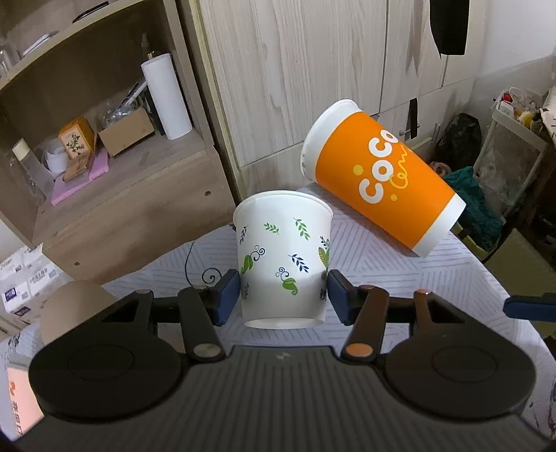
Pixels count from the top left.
closer to camera (the orange paper cup at (350, 156) vs the white leaf-print cup at (282, 228)):
white leaf-print cup
object width the white leaf-print cup at (282, 228) (centimeters):
5.5
longest side of the white leaf-print cup at (282, 228) (centimeters):
8.4
